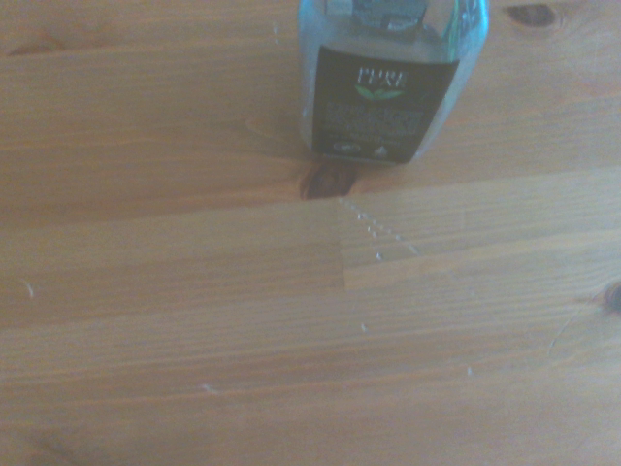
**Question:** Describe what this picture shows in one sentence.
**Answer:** A clear bottle with a dark label reading "PURE" is on a wooden surface with visible grain, dark knots and a few light scratches or marks.

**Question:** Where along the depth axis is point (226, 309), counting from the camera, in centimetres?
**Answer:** The camera is separated from point (226, 309) by 28.8 centimetres.

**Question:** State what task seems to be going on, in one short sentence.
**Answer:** No task is clearly under way; the camera is just viewing a bottle on a wooden surface.

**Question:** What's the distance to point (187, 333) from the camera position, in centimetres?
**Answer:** Point (187, 333) lies at roughly 28.5 centimetres from the camera.

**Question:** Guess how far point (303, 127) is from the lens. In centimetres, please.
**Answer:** From the lens, point (303, 127) is about 27.8 centimetres away.

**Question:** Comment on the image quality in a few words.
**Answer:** Blurry, grainy and rather dim.

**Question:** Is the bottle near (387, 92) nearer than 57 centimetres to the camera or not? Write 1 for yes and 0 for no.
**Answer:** 1

